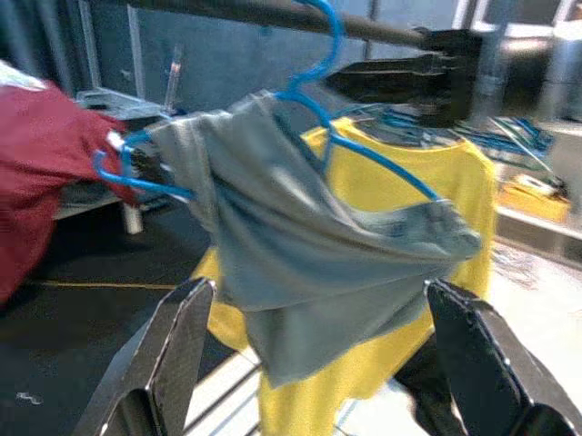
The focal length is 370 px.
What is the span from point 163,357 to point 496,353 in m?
0.068

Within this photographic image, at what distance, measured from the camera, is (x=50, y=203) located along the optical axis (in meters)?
1.110

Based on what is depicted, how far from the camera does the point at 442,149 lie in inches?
21.56

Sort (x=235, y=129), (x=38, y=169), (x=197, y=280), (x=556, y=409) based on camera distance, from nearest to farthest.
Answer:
1. (x=556, y=409)
2. (x=197, y=280)
3. (x=235, y=129)
4. (x=38, y=169)

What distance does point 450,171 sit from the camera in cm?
57.3

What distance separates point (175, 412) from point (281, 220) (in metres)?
0.248

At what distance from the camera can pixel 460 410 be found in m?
0.089

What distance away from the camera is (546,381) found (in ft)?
0.223

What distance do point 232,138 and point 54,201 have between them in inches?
41.22

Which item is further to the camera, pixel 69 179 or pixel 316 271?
pixel 69 179

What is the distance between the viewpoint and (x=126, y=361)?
73mm

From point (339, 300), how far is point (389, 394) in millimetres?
811

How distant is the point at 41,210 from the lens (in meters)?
1.092

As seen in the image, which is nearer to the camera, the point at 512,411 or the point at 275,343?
the point at 512,411

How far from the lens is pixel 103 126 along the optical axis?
125.9cm

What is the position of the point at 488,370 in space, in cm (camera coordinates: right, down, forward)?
(4.1, 3.2, 7.7)

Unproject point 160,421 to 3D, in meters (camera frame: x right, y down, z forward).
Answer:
(-0.026, 0.040, 0.072)
